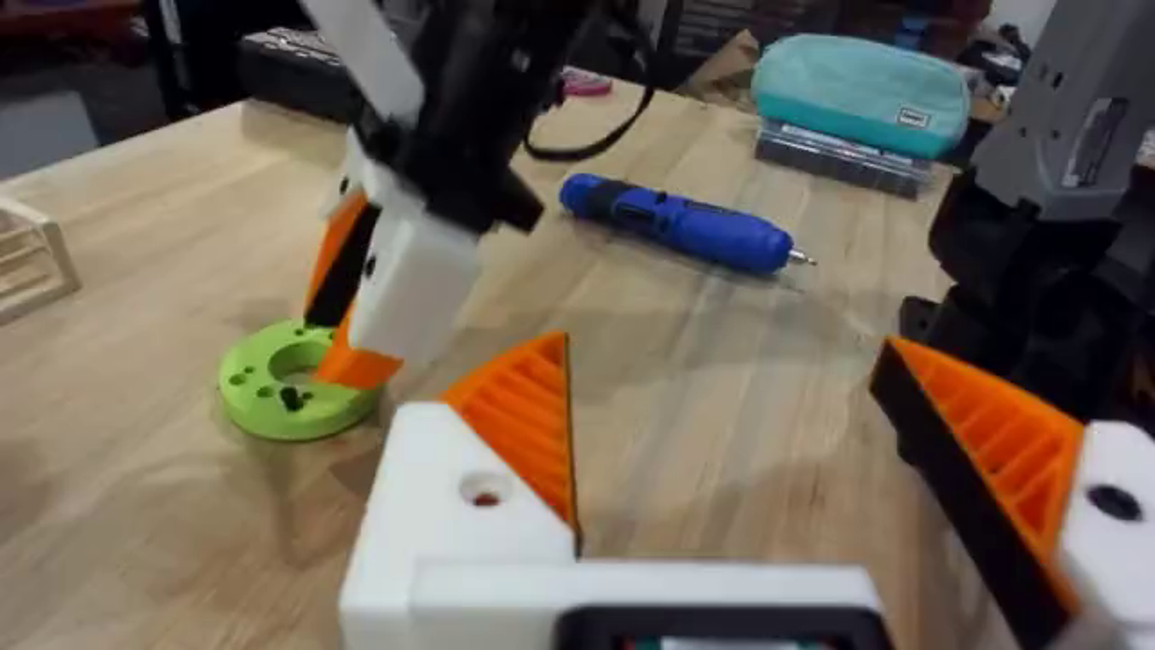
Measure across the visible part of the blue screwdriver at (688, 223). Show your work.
Actual size ≈ 4.3 cm
Endpoints: (680, 251), (695, 201)
Size in pixels = √((695 − 680)² + (251 − 201)²) = 52 px
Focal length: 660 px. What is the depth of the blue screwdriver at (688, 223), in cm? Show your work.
Depth = focal length × actual size / size in pixels = 660 × 4.3 / 52 = 54.6 cm
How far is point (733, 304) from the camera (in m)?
0.524
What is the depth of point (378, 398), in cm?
38.4
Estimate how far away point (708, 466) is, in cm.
38.3
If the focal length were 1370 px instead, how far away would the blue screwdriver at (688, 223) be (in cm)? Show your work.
Depth = focal length × actual size / size in pixels = 1370 × 4.3 / 52 = 113.3 cm
